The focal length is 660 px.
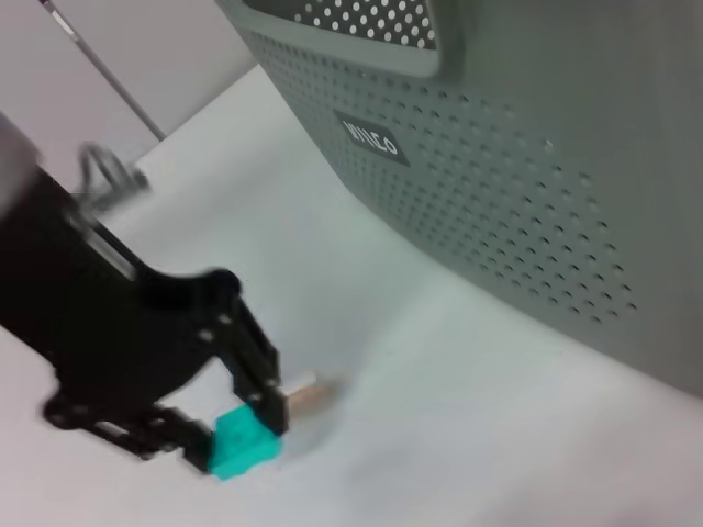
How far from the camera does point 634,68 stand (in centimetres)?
14.6

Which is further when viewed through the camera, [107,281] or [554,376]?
[554,376]

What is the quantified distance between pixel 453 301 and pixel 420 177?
9.1cm

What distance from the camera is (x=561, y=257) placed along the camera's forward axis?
0.784ft

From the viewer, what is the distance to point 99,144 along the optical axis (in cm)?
68.0

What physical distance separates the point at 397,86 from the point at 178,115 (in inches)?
20.51

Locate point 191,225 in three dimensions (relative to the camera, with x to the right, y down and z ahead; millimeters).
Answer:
(-137, -34, 549)

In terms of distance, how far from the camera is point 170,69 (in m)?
0.684

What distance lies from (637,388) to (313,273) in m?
0.214

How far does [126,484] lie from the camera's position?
38.8 centimetres

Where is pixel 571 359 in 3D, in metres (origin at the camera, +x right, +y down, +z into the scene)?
(0.095, 0.041, 0.297)

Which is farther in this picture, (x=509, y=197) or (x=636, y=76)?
(x=509, y=197)

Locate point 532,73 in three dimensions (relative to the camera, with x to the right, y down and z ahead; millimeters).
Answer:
(44, -50, 171)

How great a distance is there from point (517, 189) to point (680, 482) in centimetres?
12.3

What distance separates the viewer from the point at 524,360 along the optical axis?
0.309 meters

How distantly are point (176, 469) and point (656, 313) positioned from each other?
0.271 meters

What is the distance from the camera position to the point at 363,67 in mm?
246

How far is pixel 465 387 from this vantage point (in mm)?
315

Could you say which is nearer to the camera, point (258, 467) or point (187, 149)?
point (258, 467)

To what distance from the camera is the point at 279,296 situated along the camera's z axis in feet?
1.410

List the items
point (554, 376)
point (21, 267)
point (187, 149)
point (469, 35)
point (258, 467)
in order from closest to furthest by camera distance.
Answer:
point (469, 35)
point (21, 267)
point (554, 376)
point (258, 467)
point (187, 149)

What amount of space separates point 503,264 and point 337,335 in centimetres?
12.7

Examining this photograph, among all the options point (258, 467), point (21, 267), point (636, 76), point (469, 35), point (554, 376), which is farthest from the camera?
point (258, 467)
